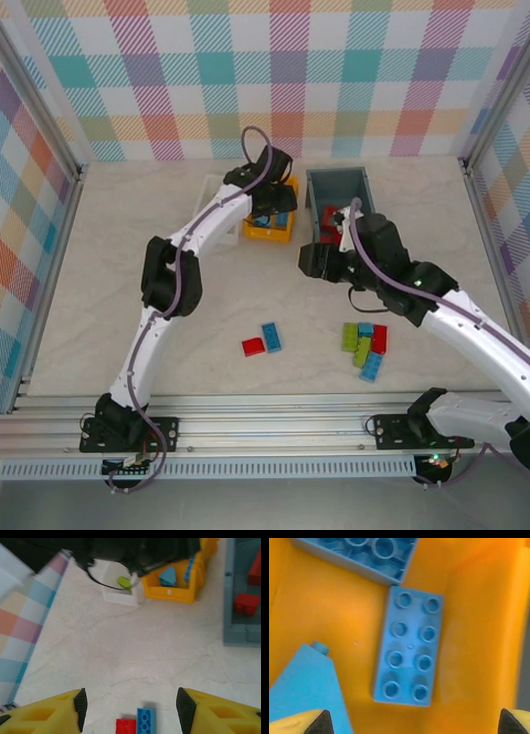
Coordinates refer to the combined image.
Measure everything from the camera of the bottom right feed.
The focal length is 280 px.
[request] By how much should the gripper move forward to bring its tips level with the paler tilted brick at 306,696?
A. 3.1cm
B. 1.6cm
C. 6.1cm
[reply] A.
[request] In this picture, the paler tilted brick at 306,696 is left of the gripper or right?
A. right
B. left
[reply] B.
